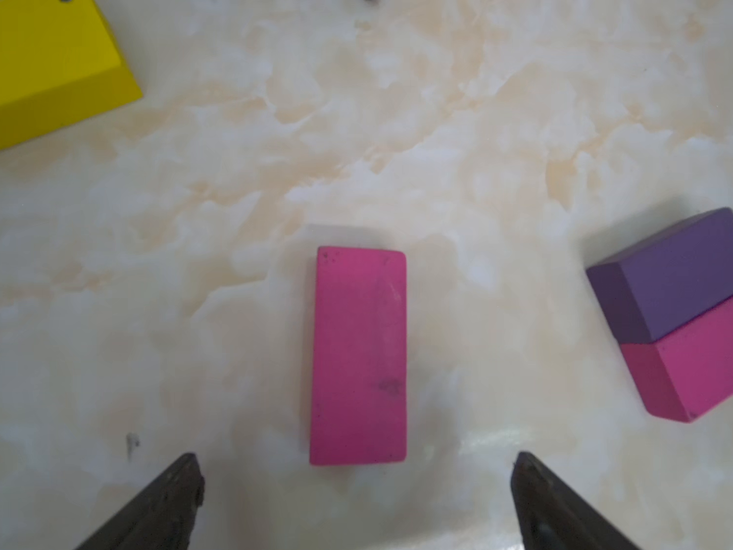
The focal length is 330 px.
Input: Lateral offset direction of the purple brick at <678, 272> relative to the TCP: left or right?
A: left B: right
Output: B: right
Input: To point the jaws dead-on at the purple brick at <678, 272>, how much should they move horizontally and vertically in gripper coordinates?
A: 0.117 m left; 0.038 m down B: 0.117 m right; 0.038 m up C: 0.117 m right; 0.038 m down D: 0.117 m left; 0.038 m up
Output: B: 0.117 m right; 0.038 m up
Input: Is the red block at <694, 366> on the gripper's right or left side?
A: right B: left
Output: A: right
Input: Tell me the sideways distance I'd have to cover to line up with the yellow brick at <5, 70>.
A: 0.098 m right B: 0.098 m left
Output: B: 0.098 m left
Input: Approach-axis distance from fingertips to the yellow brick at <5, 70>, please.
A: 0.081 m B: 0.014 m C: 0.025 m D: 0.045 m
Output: D: 0.045 m
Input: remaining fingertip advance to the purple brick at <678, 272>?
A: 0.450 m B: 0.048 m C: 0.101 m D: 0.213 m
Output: B: 0.048 m
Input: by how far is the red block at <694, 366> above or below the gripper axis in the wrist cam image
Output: 0.012 m up.
